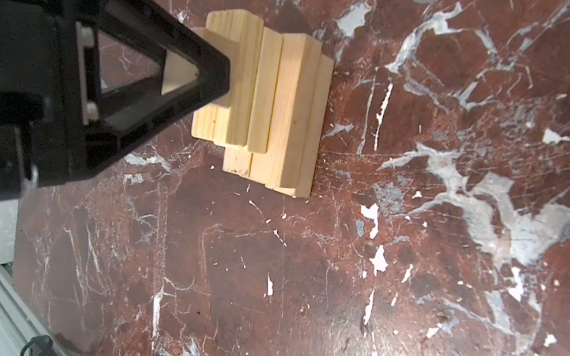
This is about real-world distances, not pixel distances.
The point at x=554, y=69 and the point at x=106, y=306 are 41.8 centimetres apart.
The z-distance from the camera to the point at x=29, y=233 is 57.6 centimetres.
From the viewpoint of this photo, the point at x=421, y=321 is 17.9 centimetres away.
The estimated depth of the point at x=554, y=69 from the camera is 14.8 centimetres.
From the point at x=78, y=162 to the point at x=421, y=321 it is 15.5 centimetres.
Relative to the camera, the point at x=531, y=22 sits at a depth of 15.5 centimetres.
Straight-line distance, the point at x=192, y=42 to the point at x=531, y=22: 14.0 centimetres.
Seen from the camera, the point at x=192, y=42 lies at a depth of 16.6 centimetres.
